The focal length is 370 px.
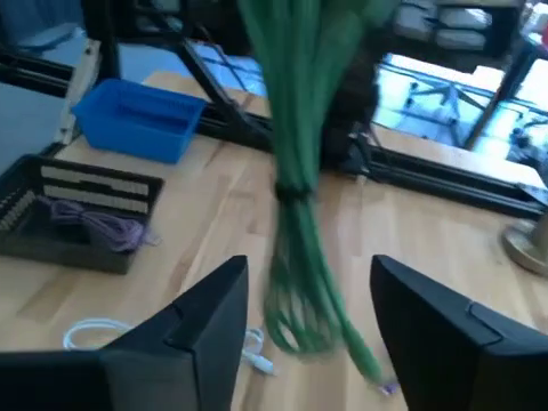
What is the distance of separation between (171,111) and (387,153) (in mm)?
353

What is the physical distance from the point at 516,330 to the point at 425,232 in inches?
18.97

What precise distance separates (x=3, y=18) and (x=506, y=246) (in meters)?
2.97

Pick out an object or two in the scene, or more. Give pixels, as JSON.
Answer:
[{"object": "green cable", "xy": [298, 171]}, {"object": "purple cable", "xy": [107, 225]}]

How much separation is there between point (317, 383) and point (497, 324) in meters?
0.30

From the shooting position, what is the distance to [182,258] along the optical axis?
0.40m

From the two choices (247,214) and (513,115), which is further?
(513,115)

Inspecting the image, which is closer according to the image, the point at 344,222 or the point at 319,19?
the point at 319,19

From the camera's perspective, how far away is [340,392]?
32.7 cm

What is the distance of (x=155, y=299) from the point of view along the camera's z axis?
1.186ft

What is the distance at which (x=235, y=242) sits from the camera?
435 mm

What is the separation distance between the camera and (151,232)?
423mm

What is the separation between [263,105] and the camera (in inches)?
26.53

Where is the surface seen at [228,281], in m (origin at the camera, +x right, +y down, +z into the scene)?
(-0.010, 0.018, 0.086)

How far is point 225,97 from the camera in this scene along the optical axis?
0.55m

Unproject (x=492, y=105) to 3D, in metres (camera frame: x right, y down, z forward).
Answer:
(1.467, -0.670, 2.454)

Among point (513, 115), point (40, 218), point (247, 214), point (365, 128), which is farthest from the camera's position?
point (513, 115)

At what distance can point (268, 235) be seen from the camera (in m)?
0.45
